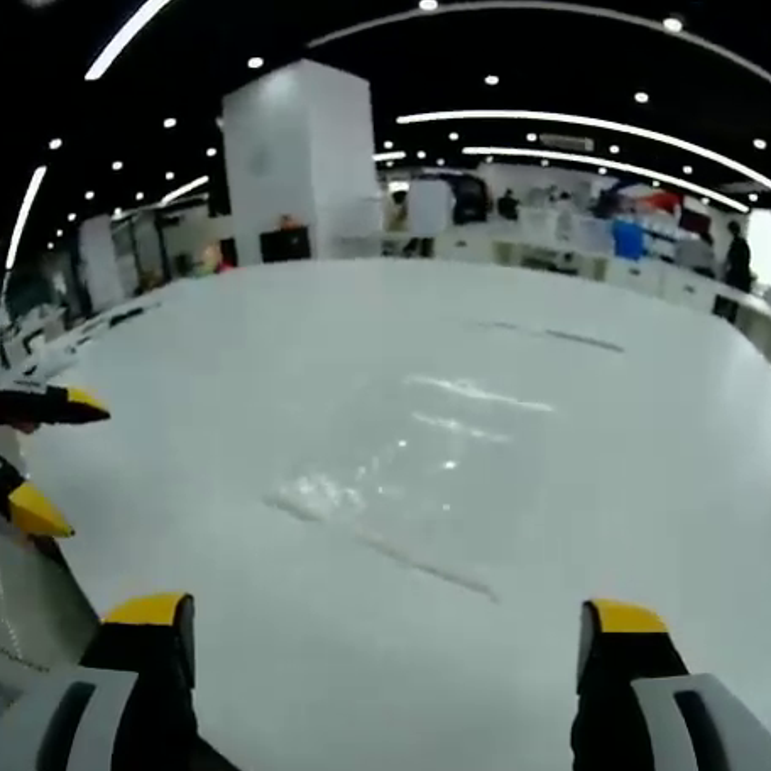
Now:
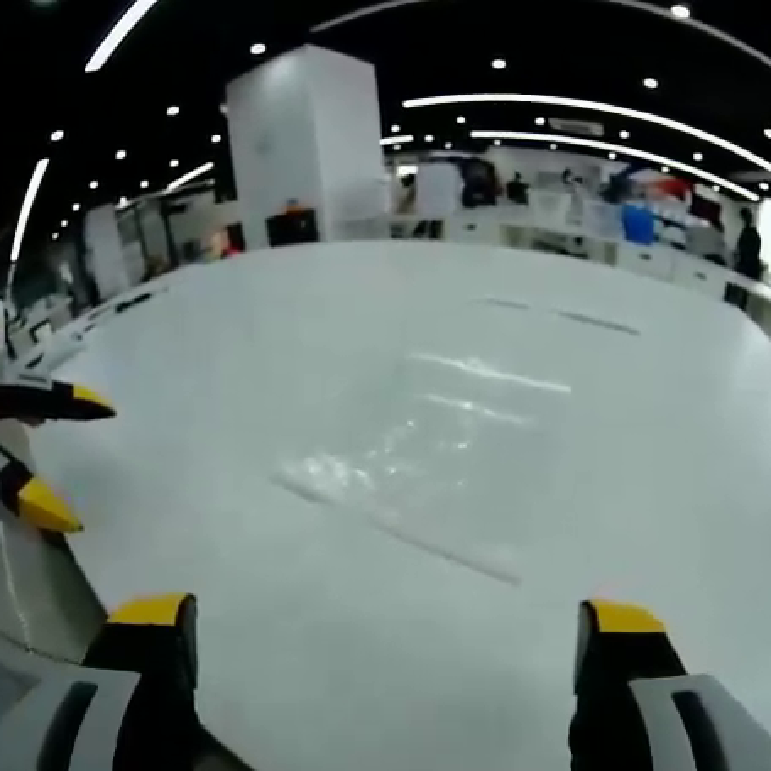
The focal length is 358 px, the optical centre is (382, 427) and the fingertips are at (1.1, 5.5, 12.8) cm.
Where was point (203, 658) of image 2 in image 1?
[197, 666]
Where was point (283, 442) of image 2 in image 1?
[274, 460]
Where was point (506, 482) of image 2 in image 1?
[493, 500]
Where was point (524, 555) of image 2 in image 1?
[511, 571]
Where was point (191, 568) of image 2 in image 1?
[184, 578]
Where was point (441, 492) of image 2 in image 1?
[429, 511]
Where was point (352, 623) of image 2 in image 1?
[343, 637]
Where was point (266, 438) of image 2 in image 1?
[257, 456]
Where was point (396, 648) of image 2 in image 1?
[387, 662]
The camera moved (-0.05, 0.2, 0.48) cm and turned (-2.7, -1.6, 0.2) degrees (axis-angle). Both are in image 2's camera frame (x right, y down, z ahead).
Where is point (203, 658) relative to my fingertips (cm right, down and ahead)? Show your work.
Same point in image 1: (197, 666)
Lens distortion: too large to triangulate
Estimated depth ~ 13.5 cm
Right of the camera ~ -8.9 cm
Down from the camera ~ 11.6 cm
Offset = (right, down, depth) - fingertips = (-8.9, 11.6, 13.5) - (1.1, 5.5, 12.8) = (-10.0, 6.1, 0.7) cm
Between the fingers? no
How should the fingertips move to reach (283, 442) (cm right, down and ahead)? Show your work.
Same point in image 1: (274, 460)
Lens distortion: small
With the camera's turn undone = (274, 460) rotated by (2.7, 1.6, -0.2) degrees = (285, 443)
Disparity in x = 285 - 283 = 2 px, too small to triangulate
Estimated depth ~ 26.9 cm
Right of the camera ~ -7.7 cm
Down from the camera ~ 1.2 cm
Offset = (right, down, depth) - fingertips = (-7.7, 1.2, 26.9) - (1.1, 5.5, 12.8) = (-8.8, -4.3, 14.1) cm
Between the fingers? no
